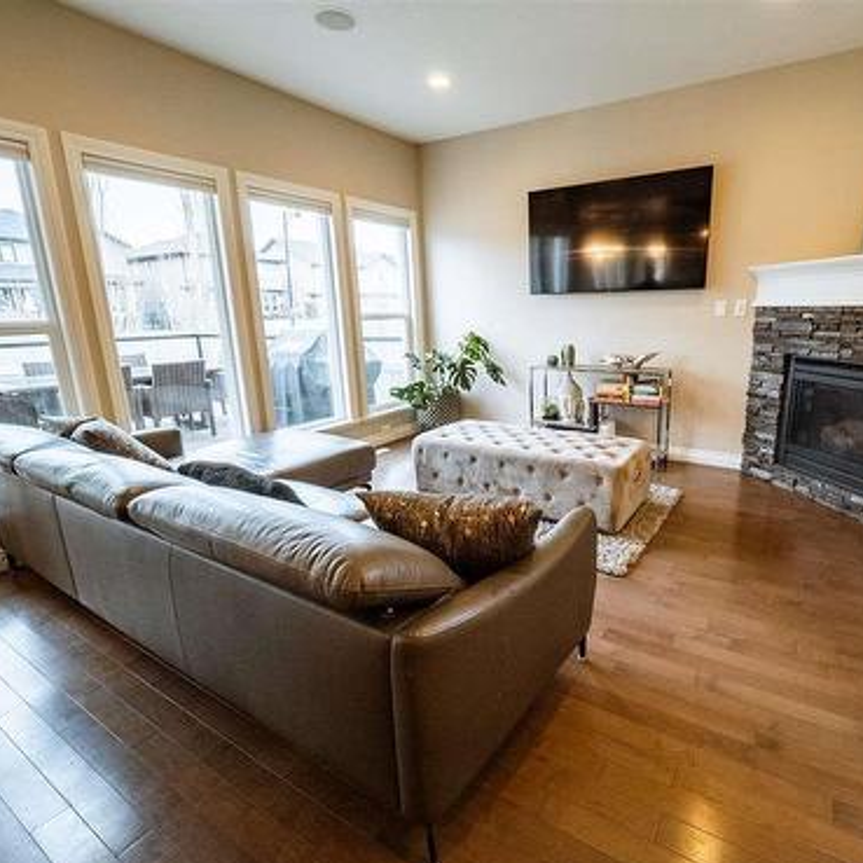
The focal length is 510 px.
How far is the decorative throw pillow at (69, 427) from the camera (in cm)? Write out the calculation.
Endpoints: (39, 419), (94, 419)
Actual size: about 25.9 cm
Size in the image = 94 - 39 = 55 px
Distance from the camera = focal length * actual size / size in the image = 510 * 25.9 / 55 = 240.2 cm
